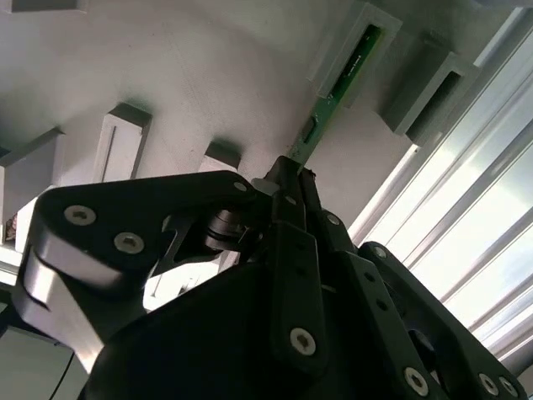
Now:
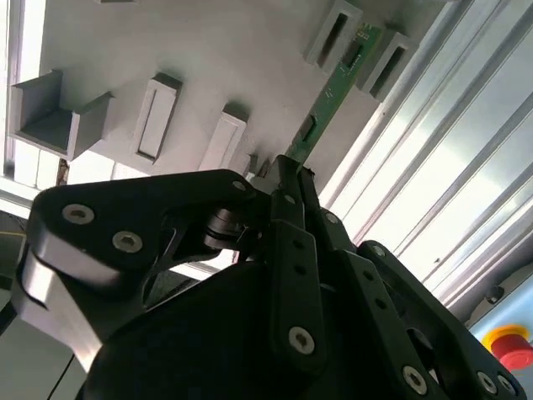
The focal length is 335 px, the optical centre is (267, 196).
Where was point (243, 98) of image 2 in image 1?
[233, 136]
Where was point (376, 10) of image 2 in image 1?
[416, 18]
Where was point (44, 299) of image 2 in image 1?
on the gripper
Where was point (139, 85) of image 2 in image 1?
[94, 120]
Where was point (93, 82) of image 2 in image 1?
[36, 115]
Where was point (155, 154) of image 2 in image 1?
hidden
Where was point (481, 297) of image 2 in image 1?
[526, 360]
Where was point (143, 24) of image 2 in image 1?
[94, 40]
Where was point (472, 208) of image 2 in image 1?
[524, 263]
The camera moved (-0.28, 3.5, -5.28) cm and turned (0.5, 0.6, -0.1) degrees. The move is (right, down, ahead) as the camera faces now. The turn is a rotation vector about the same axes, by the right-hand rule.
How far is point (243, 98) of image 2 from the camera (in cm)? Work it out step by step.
Same point in image 1: (233, 136)
Lens distortion: small
Without the rotation = (233, 136) rotated by (-0.5, -0.6, 0.1) degrees = (230, 139)
Shift in y = 139 - 98 = 41 px
Pixels from centre = 139 - 196 = -57 px
Depth = (focal length · move down - pixels from centre · move ahead) / shift = (335 · 3.5 - (-57) · (-5.28)) / 41 = (1172.5 - 300.96) / 41 = 871.54 / 41 = 21.3 cm
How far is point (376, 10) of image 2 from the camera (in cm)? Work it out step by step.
Same point in image 1: (416, 18)
Lens distortion: small
Without the rotation = (416, 18) rotated by (-0.5, -0.6, 0.1) degrees = (411, 23)
Shift in x = 411 - 376 = 35 px
Pixels from centre = 411 - 267 = 144 px
Depth = (focal length · move right - pixels from centre · move ahead) / shift = (335 · (-0.28) - 144 · (-5.28)) / 35 = (-93.8 - (-760.32)) / 35 = 666.52 / 35 = 19.0 cm
